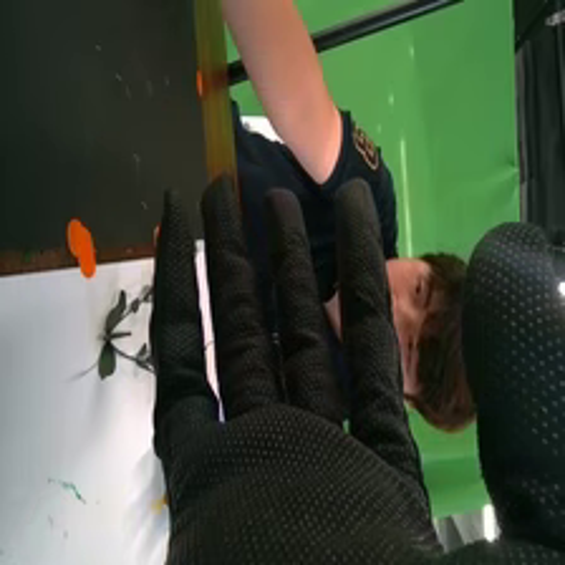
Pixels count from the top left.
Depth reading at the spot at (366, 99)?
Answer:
I'd say 57.6 inches.
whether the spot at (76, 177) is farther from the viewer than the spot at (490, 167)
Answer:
No
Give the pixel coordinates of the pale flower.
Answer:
I can't spot any pale flower.
